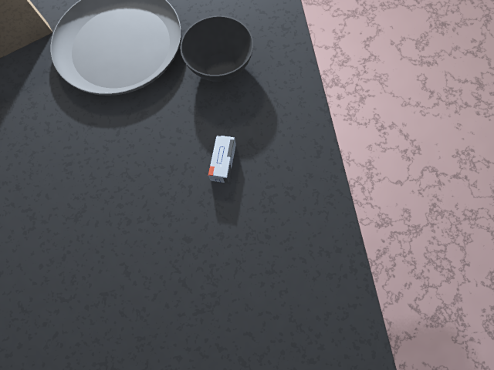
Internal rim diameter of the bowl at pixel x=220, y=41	0.09 m
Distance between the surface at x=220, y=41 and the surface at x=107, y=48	0.17 m
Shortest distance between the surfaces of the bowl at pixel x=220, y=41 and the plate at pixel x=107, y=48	0.02 m
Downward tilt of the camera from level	72 deg
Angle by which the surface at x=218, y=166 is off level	0 deg
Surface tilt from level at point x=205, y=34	61 deg
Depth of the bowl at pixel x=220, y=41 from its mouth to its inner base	0.04 m
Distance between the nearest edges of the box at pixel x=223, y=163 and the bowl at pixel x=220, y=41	0.07 m
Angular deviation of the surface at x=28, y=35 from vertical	0 deg
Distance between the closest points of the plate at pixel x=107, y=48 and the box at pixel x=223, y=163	0.12 m
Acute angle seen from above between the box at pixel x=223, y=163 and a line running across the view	80 deg
